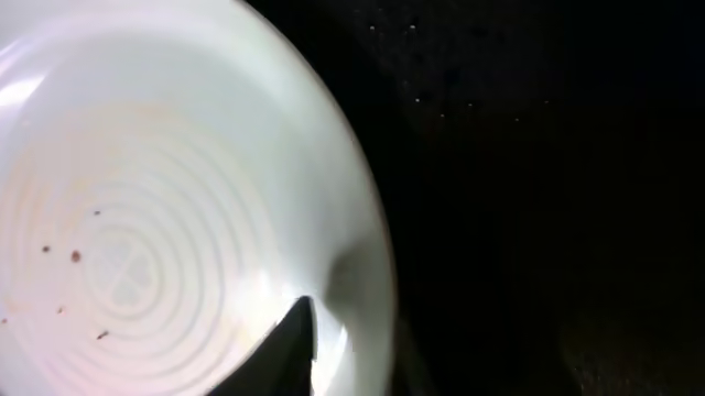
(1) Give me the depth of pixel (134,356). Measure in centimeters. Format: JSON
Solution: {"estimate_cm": 11.9}
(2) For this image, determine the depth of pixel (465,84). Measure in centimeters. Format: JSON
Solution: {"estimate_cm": 9.6}
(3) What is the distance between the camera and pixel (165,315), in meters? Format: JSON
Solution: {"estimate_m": 0.115}
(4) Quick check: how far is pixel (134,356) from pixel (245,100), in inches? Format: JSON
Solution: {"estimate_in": 3.7}
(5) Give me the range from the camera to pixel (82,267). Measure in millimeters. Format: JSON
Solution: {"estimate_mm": 121}
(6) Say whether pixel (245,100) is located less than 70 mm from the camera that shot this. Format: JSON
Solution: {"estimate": false}
